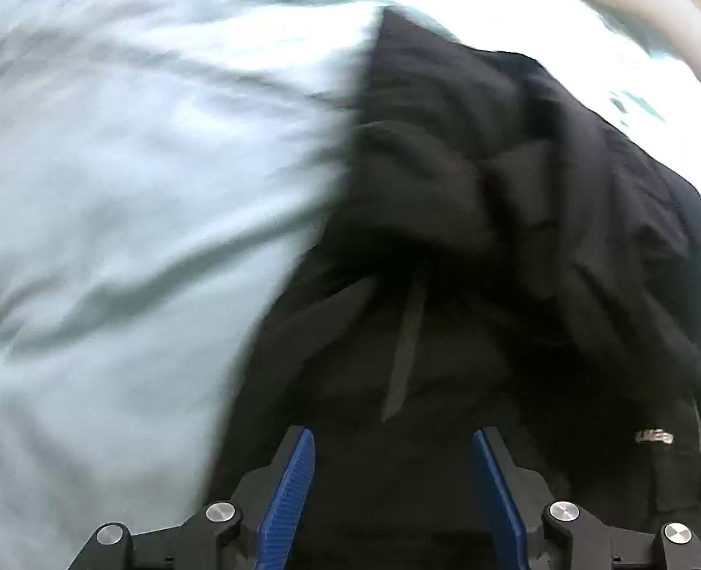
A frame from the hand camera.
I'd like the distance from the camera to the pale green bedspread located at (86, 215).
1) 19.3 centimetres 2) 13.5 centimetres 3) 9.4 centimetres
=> 1
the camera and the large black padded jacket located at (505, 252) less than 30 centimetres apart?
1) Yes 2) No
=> 1
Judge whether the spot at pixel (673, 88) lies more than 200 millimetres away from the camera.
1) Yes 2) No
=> 1
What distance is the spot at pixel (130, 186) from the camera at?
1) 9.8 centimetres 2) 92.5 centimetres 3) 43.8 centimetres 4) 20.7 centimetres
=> 4
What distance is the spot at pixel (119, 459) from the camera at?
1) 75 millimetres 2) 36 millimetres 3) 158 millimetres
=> 3
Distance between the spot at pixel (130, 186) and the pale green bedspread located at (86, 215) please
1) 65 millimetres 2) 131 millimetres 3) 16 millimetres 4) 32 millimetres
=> 4
